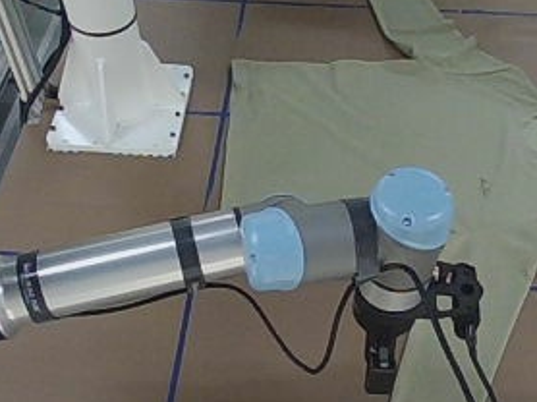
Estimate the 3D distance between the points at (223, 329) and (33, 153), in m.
0.564
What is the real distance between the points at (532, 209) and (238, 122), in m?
0.600
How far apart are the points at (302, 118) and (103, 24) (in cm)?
42.7
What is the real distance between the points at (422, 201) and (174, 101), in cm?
95.1
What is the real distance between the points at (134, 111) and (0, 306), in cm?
79.9
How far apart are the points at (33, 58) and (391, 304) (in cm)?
101.2
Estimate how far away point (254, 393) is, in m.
1.111
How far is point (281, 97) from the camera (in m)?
1.503
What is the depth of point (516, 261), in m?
1.249
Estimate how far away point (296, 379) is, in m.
1.123
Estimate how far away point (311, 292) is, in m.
1.225
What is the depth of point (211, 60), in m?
1.579
